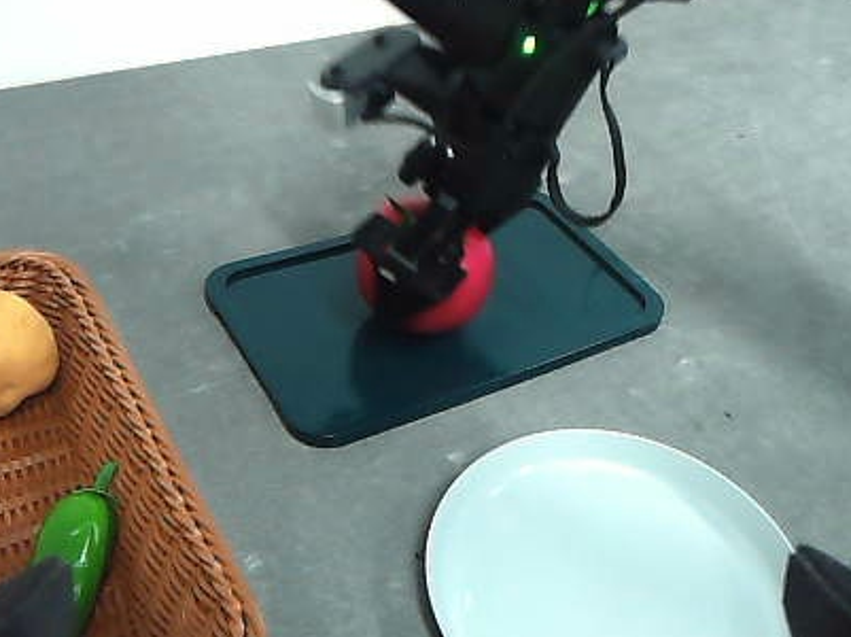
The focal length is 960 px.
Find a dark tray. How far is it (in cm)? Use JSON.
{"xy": [355, 379], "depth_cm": 55.8}
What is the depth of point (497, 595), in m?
0.46
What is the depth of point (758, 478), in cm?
53.8
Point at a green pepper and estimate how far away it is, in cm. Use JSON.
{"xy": [75, 540], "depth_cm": 41.3}
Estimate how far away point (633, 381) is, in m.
0.59
